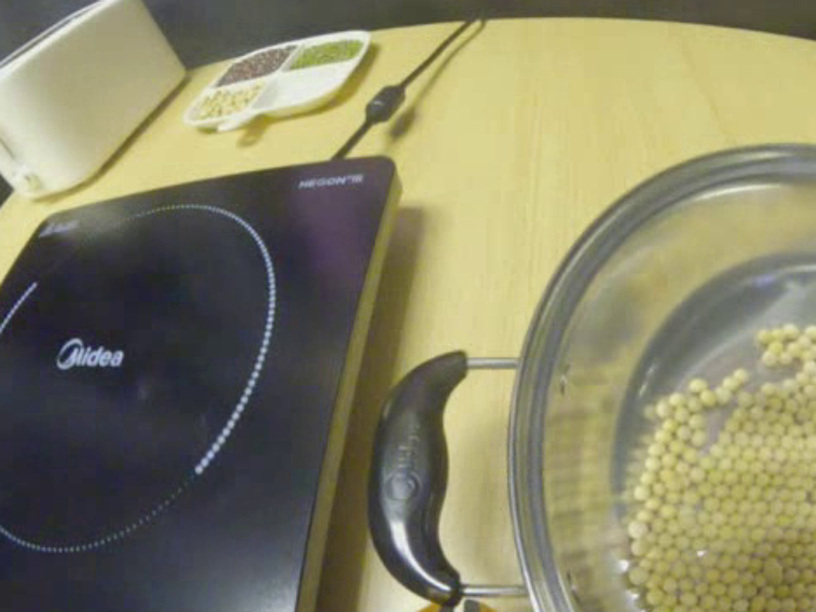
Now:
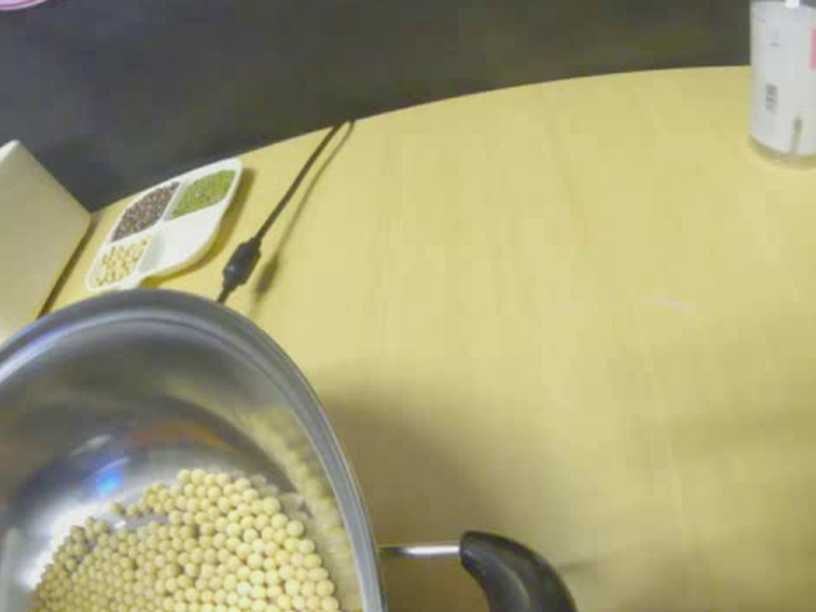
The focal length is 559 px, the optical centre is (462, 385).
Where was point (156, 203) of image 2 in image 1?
[270, 59]
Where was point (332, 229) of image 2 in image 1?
[470, 101]
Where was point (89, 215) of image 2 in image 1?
[188, 68]
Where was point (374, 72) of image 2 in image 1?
out of view
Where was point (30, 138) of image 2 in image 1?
out of view
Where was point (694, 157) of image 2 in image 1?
out of view
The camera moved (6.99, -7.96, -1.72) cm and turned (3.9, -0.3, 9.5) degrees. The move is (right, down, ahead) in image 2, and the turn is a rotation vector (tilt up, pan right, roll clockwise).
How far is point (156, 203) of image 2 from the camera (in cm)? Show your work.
In image 1: (270, 59)
Lens distortion: too large to triangulate
Depth by eye: about 47.6 cm
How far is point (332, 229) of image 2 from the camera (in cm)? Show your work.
In image 1: (470, 101)
Lens distortion: too large to triangulate
Depth by eye: about 40.7 cm
